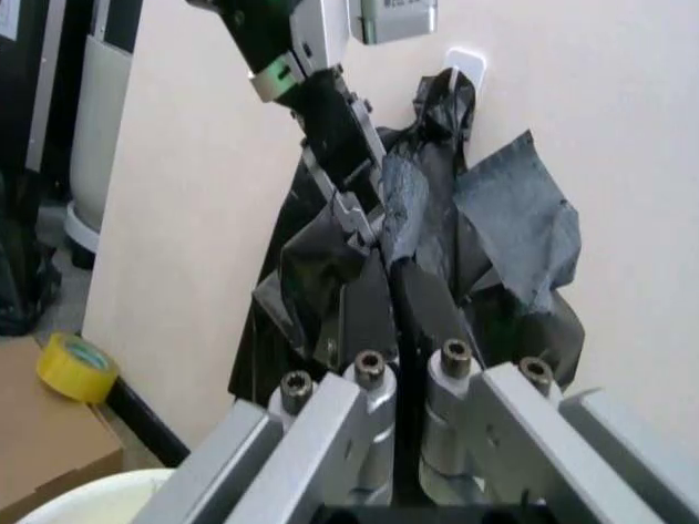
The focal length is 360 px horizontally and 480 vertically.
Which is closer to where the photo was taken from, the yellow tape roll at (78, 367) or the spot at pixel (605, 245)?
the spot at pixel (605, 245)
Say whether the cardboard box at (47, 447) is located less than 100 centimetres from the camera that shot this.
yep
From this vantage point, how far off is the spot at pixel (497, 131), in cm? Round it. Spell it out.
forty-three centimetres
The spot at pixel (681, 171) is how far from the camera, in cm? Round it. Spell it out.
thirty-seven centimetres
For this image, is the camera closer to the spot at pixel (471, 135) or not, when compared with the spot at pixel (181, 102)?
yep
